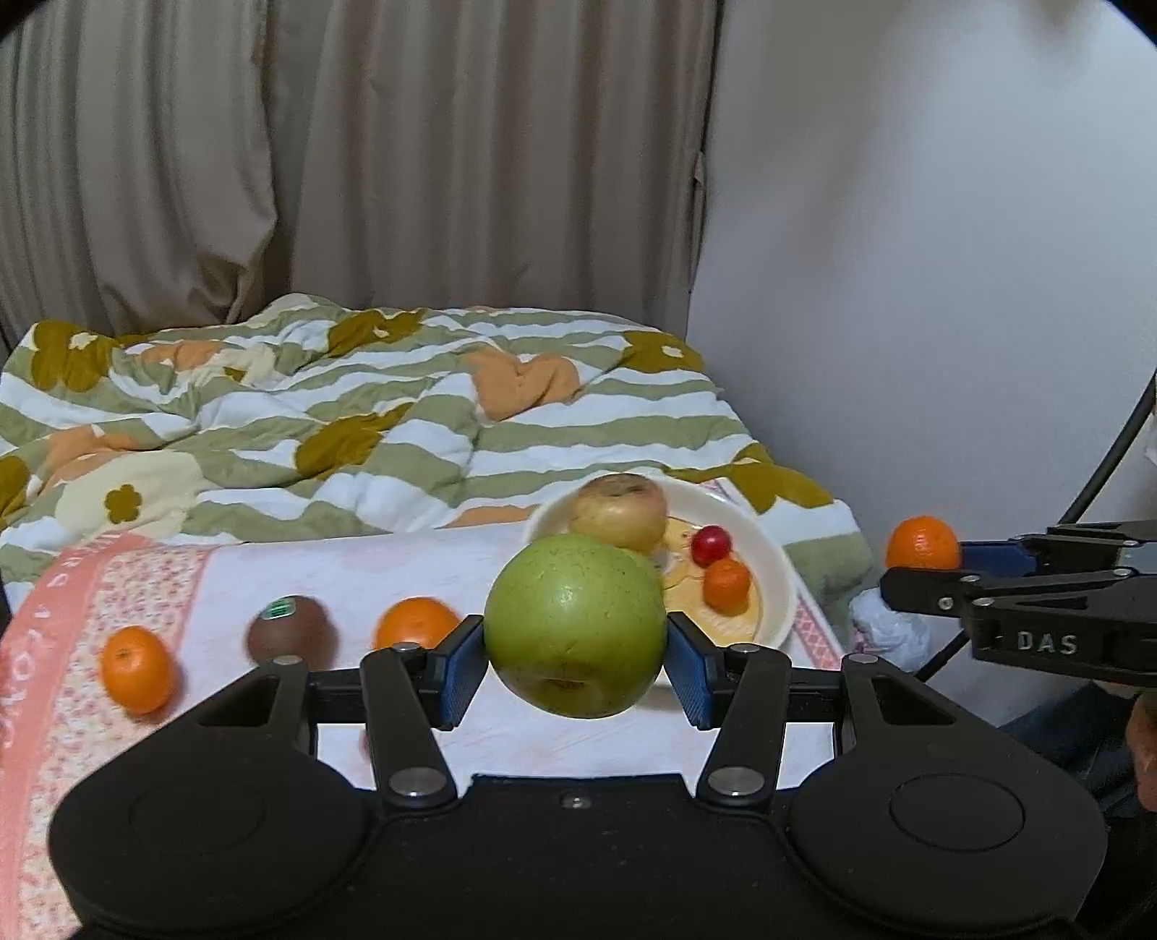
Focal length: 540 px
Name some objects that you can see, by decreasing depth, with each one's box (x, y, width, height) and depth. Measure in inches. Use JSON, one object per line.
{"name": "beige curtain", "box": [268, 0, 448, 333], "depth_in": 44.2}
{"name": "striped floral blanket", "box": [0, 294, 870, 308], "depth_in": 32.3}
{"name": "red cherry tomato", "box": [690, 525, 43, 43], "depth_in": 15.9}
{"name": "white plate", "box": [524, 476, 273, 172], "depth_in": 15.7}
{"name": "yellow red apple", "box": [569, 474, 98, 80], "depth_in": 14.5}

